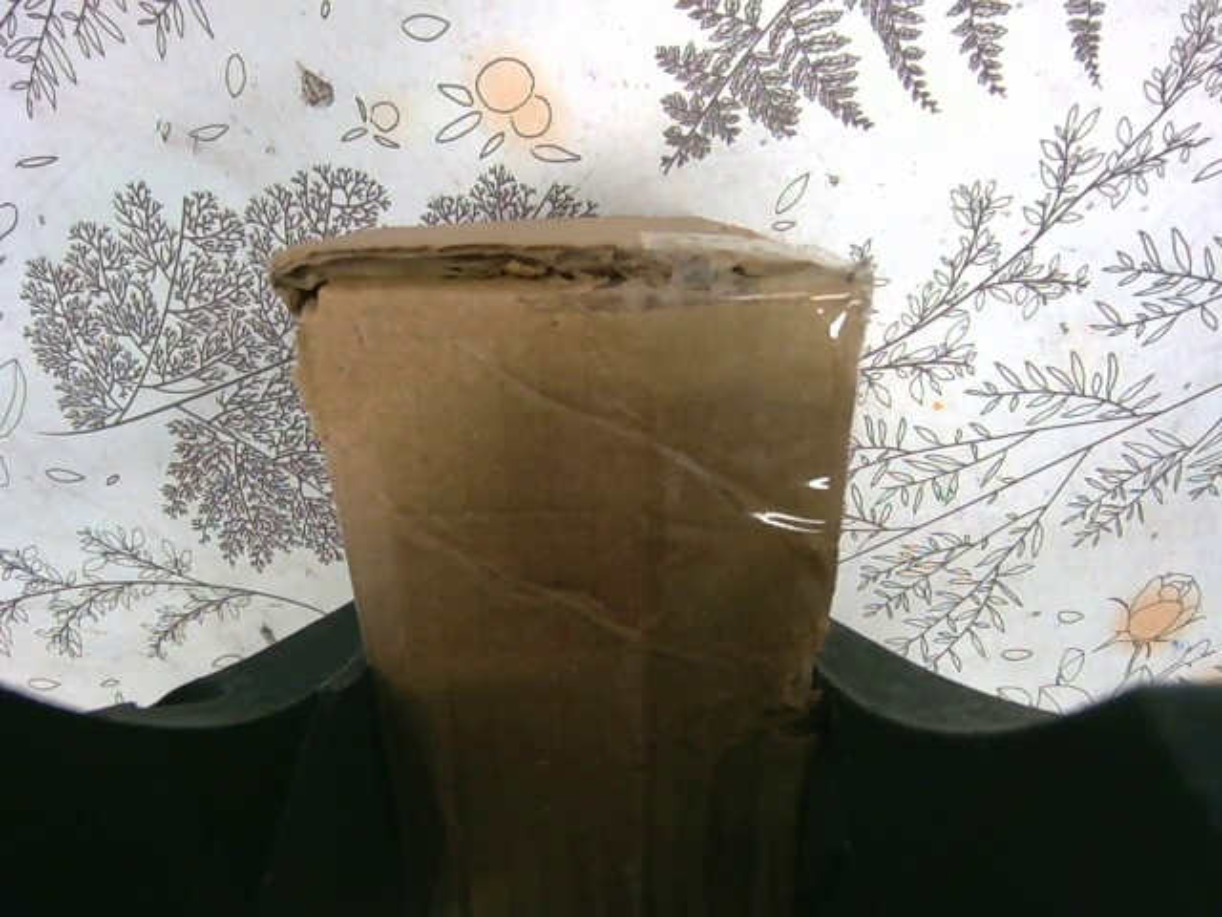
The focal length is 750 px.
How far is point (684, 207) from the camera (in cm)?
15.1
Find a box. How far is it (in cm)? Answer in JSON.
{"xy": [583, 419], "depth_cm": 7.1}
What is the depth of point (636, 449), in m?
0.073
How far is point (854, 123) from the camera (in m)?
0.145
